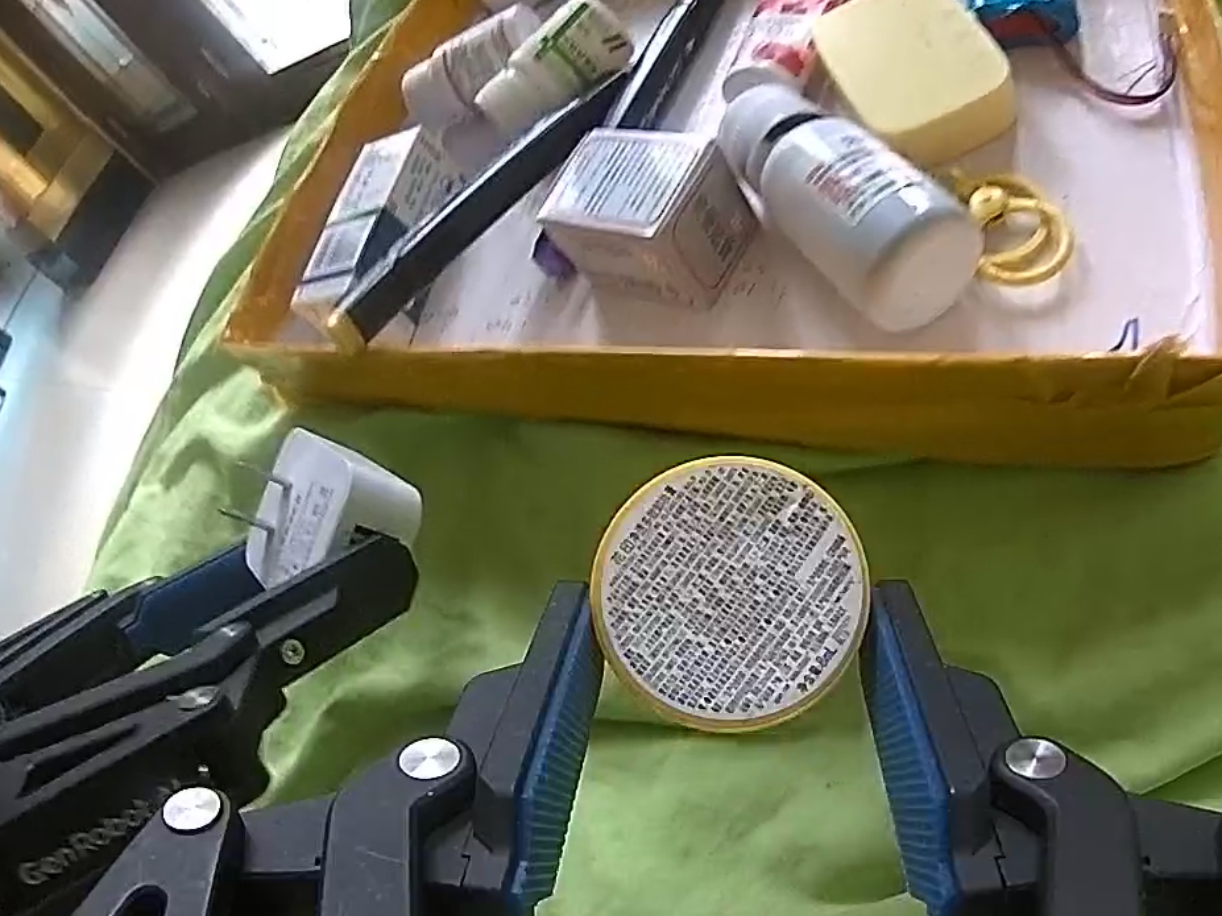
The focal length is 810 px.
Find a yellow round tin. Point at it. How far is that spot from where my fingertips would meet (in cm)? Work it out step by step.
Where the fingertips would meet: at (729, 626), depth ≈ 12.9 cm
Yellow round tin: at (730, 593), depth ≈ 11.0 cm
Forward = object depth − fingertip depth = 11.0 − 12.9 = -1.9 cm
Right of the fingertips ≈ 0.0 cm
Down from the fingertips ≈ -1.0 cm
Total distance = √(forward² + right² + down²) = √((-1.9)² + 0.0² + (-1.0)²) = 2.1 cm
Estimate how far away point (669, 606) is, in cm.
11.0
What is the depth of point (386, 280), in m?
0.211
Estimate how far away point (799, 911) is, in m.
0.140
